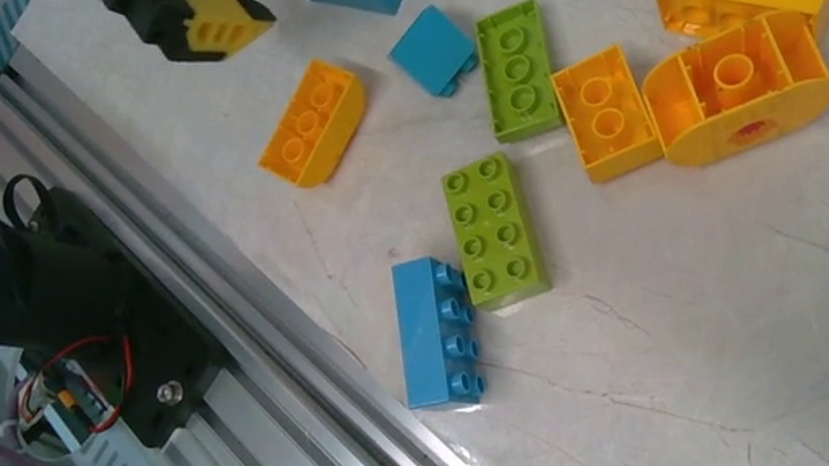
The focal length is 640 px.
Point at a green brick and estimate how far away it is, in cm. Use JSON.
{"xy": [505, 274], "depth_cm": 26.8}
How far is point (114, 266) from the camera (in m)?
0.37
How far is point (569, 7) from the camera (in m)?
0.30
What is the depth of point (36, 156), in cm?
45.0
